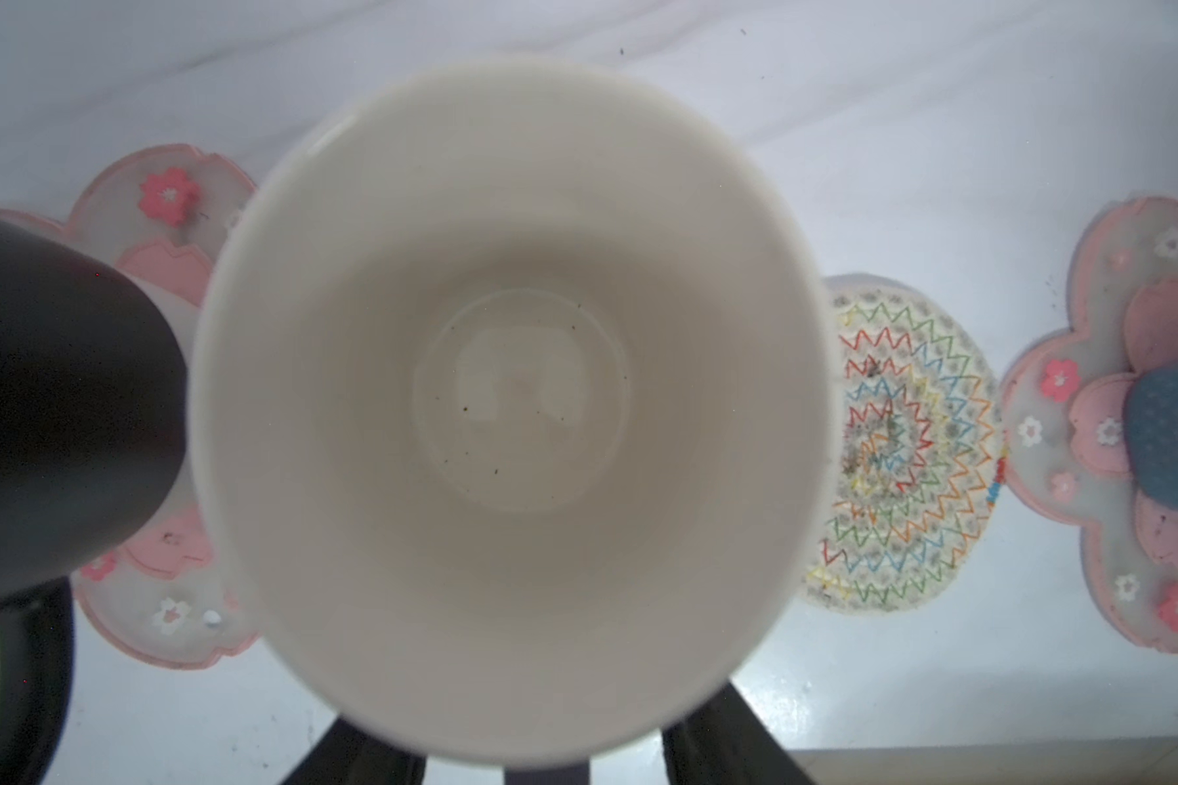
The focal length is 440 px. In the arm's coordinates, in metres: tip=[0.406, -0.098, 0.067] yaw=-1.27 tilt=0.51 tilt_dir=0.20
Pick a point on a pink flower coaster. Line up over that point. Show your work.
Pink flower coaster: pixel (1072, 379)
Spot straight below the gripper: (543, 638)
Error right in the image ≈ 0.198 m
Error up in the image ≈ 0.053 m
Image right, in the arm's axes = (cos(yaw), sin(yaw)) = (cos(-1.27), sin(-1.27)) = (0.296, -0.955)
Image up, in the arm's axes = (-sin(yaw), cos(yaw)) = (0.955, 0.296)
Move = error right * image right + error up * image up = 0.198 * (0.296, -0.955) + 0.053 * (0.955, 0.296) = (0.109, -0.173) m
Goal = tip + move = (0.406, -0.098) + (0.109, -0.173) = (0.515, -0.271) m
Length of the move = sqrt(0.109^2 + (-0.173)^2) = 0.204 m
Lined up already (within 0.02 m)? 0.204 >= 0.02, so no
